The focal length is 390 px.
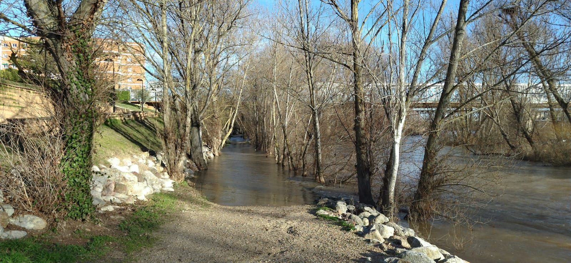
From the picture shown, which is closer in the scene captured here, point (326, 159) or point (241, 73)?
point (326, 159)

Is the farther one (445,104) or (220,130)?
(220,130)

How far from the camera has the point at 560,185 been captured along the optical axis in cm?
1620

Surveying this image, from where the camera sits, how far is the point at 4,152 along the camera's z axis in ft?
29.7

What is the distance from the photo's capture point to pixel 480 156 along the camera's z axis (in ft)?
34.9

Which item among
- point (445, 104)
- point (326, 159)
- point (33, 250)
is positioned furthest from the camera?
point (326, 159)

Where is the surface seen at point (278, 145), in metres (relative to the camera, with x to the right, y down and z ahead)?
(-0.42, 0.91, 24.33)

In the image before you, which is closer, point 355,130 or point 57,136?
point 57,136

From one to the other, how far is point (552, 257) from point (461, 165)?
118 inches

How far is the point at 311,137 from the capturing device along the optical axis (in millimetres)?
18109

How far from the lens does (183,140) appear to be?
54.3 ft

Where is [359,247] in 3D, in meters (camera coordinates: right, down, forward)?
(1.19, 1.84, 6.17)

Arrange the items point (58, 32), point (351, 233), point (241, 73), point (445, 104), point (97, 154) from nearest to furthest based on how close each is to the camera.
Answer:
point (58, 32) → point (351, 233) → point (445, 104) → point (97, 154) → point (241, 73)

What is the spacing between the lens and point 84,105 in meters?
6.29

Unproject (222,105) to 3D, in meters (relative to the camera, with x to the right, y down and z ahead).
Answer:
(-4.32, -1.76, 26.66)

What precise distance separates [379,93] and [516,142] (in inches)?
805

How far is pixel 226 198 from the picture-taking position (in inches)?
489

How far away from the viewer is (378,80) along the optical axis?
8.32 m

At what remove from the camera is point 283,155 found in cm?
2172

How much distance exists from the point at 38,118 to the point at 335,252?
208 inches

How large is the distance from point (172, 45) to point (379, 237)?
13266 mm

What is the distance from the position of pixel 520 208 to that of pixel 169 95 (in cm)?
1499

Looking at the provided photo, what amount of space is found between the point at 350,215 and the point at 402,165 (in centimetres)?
512
